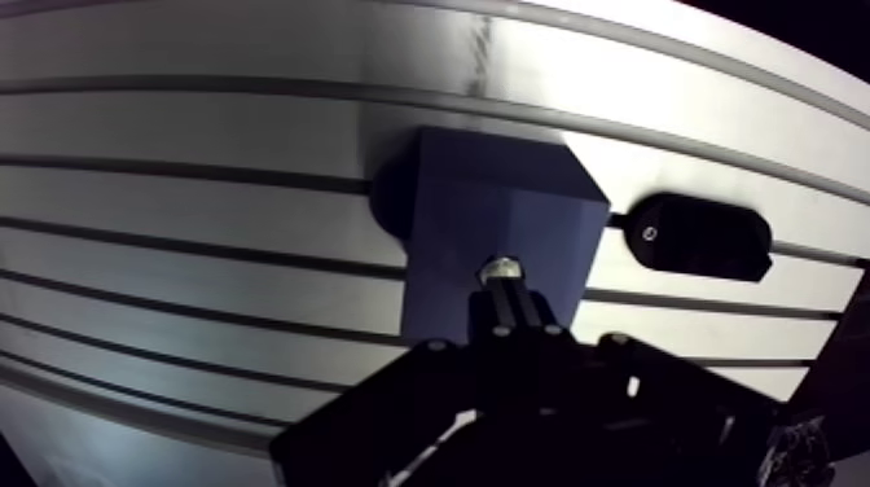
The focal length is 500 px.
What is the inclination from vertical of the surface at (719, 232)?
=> 46 deg
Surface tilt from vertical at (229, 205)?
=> 90 deg
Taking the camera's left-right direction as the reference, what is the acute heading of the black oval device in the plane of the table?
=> 1 deg
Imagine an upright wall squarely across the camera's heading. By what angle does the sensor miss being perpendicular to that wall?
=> 30 deg
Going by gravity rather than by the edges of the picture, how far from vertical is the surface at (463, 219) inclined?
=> 89 deg
